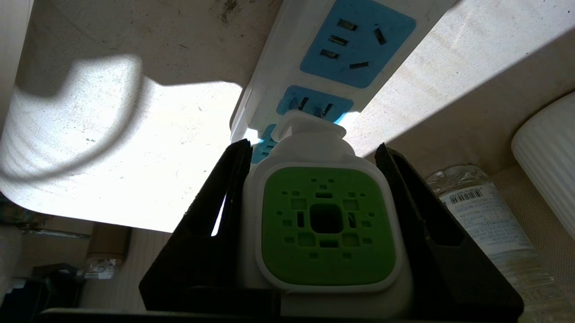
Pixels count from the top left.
Point <550, 128> vs point <517, 61>: is the first one farther from the camera? Yes or no?
yes
How far is it from point <550, 128> over to point <408, 267>?
about 20.2 centimeters
Tell which is farther away: point <102, 130> or point <56, 15>.
point <102, 130>
camera to point <344, 89> distance pls
about 13.1 centimeters
For this image, determine the depth of point <408, 267>.
about 7.9 centimeters
Measure how far point <56, 15> and point <102, 130> are from each other.
about 6.8 centimeters
Would you say point <272, 296> lies more than 4 centimeters from where the camera is? Yes or no?
yes
